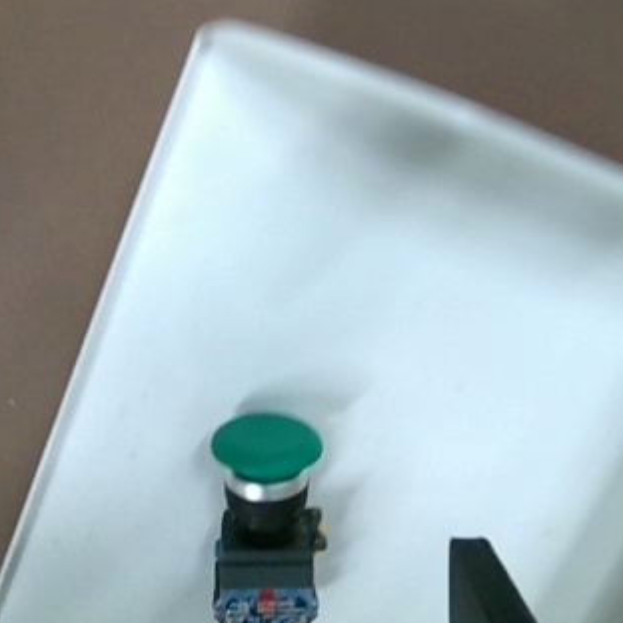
More than 8 cm wide: is that true of the green button? Write 1 for yes and 0 for no.
0
Tell me how far into the scene the green button sits, measured from the camera. (in cm) Round it. Number only.
26
